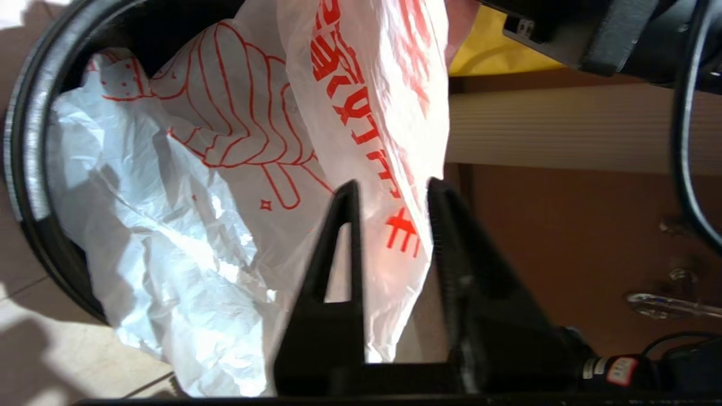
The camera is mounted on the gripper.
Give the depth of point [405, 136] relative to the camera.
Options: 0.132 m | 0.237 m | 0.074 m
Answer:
0.132 m
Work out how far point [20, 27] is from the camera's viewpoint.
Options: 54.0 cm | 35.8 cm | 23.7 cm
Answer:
35.8 cm
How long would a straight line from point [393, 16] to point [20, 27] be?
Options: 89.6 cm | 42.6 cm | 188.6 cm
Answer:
42.6 cm
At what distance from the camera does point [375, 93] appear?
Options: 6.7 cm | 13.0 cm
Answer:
13.0 cm
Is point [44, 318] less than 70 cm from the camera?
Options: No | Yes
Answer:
Yes
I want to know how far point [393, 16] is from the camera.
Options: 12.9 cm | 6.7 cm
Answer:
12.9 cm
